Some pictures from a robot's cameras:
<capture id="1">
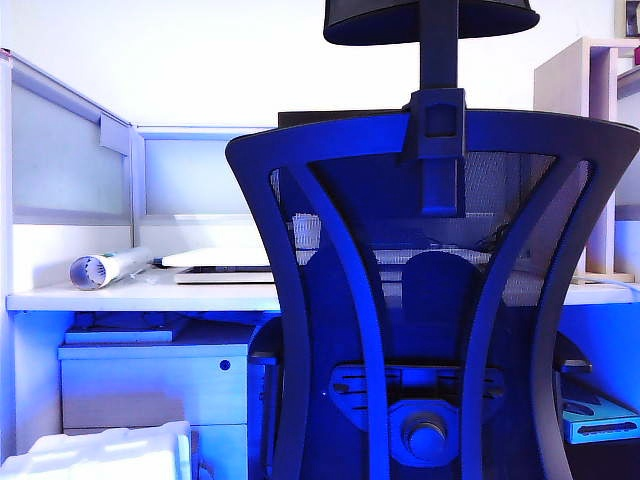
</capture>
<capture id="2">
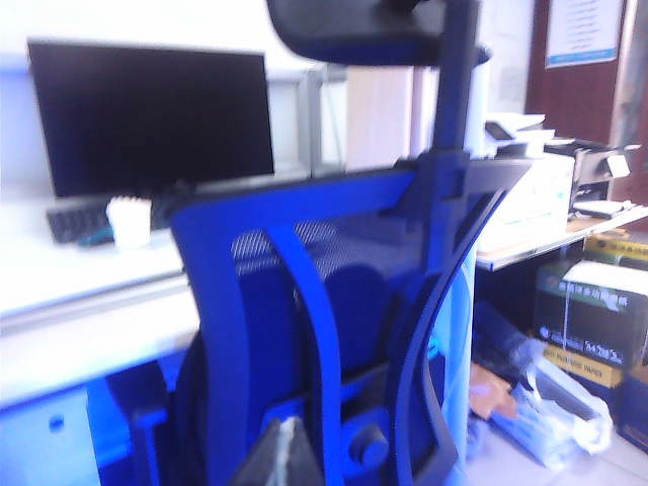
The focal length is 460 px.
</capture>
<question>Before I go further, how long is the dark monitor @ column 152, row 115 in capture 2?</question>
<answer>I make the dark monitor @ column 152, row 115 in capture 2 about 19.5 in.</answer>
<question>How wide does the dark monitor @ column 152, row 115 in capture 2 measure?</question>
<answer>12.5 in</answer>
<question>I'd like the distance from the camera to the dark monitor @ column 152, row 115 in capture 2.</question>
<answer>About 40.7 in.</answer>
